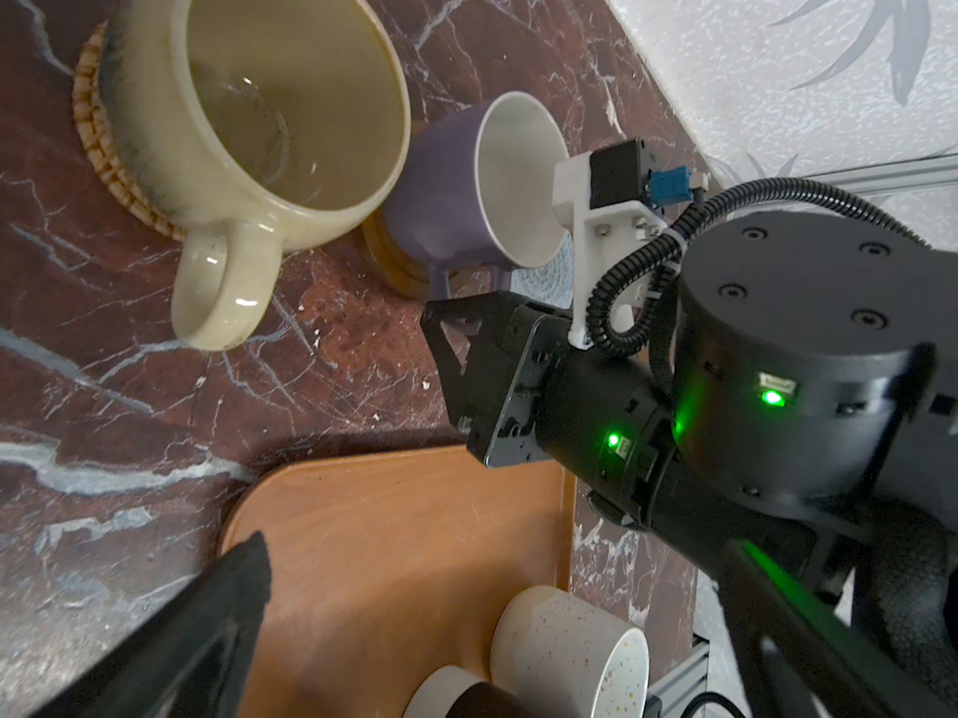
How far do I need to slide sideways to line up with the lavender cup at (441,205) in millimetres?
23mm to the left.
how far in front of the tool tip is the lavender cup at (441,205), along the approach
In millimetres, please.
176mm.
Would the gripper have to move left or right to meet the smooth brown coaster at (395,259)?
Left.
how much to move the arm left or right and up or down so it lines up with the beige cup at (261,103)
In millimetres, please.
109mm to the left, then 67mm up.
How far ahead, along the approach direction, is the smooth brown coaster at (395,259) from the gripper fingers in millimetres?
209mm.
With 100mm more along my pointing direction, would I still be short of the beige cup at (261,103)?
Yes.
